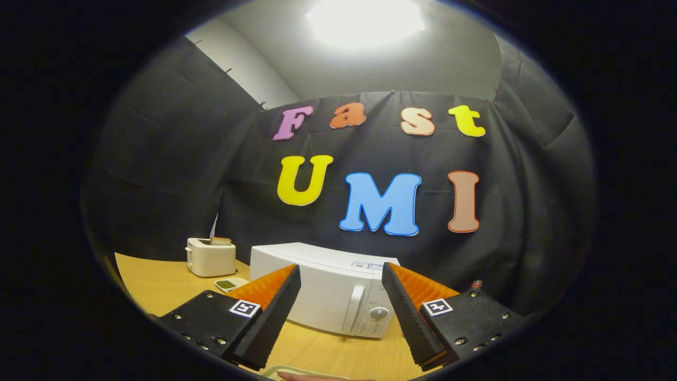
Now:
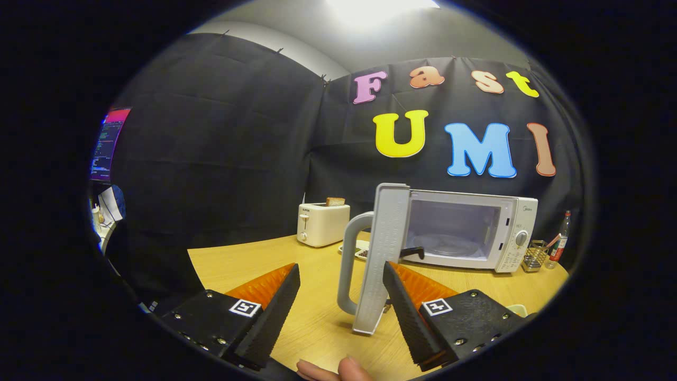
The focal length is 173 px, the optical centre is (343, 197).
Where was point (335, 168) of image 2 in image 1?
[239, 204]
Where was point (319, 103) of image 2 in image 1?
[246, 133]
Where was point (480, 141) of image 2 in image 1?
[381, 194]
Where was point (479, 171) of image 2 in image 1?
[373, 227]
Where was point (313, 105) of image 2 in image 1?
[238, 136]
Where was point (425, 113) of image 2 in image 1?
[330, 159]
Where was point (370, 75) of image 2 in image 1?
[297, 110]
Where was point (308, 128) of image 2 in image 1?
[226, 159]
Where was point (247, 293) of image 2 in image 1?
on the gripper
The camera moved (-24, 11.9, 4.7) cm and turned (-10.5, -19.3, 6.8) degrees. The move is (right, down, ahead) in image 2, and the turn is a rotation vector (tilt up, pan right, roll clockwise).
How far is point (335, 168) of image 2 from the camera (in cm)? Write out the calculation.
In image 1: (239, 204)
Lens distortion: too large to triangulate
Depth by eye ≈ 101.8 cm
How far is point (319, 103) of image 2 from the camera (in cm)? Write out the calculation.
In image 1: (246, 133)
Lens distortion: too large to triangulate
Depth by eye ≈ 105.3 cm
